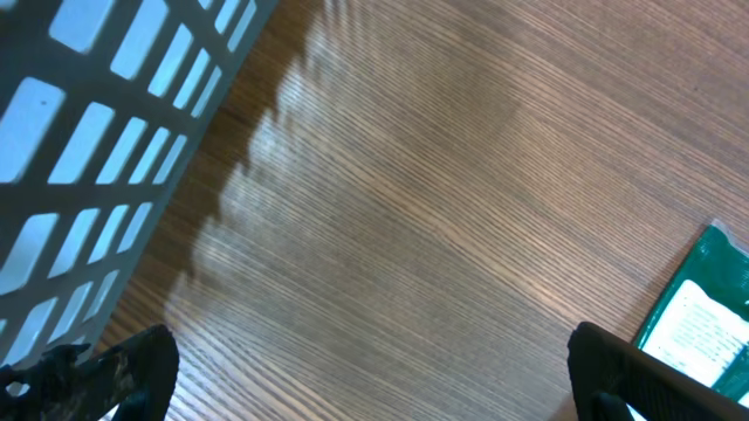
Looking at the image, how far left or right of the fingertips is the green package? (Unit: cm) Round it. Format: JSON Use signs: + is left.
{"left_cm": -20}
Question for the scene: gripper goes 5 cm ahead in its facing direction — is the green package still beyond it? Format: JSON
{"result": true}
